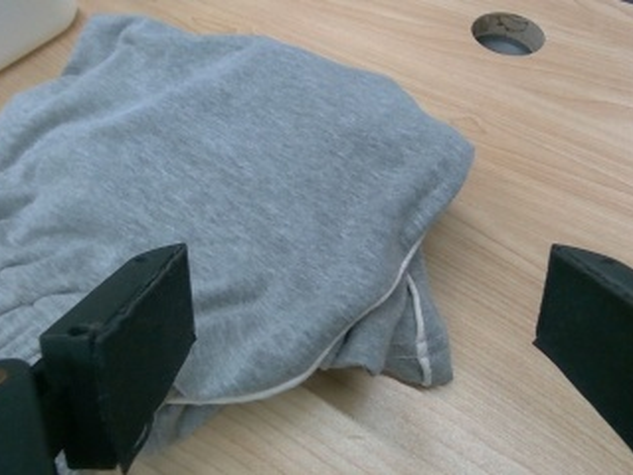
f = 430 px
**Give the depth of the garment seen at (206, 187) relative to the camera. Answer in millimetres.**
approximately 174 millimetres

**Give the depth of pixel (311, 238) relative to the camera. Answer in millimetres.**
approximately 162 millimetres

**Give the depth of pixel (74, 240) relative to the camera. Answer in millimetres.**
approximately 164 millimetres

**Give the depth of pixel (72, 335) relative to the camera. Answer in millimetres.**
approximately 65 millimetres

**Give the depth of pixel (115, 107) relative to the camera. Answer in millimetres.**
approximately 227 millimetres

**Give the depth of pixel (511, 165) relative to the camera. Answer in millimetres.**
approximately 231 millimetres

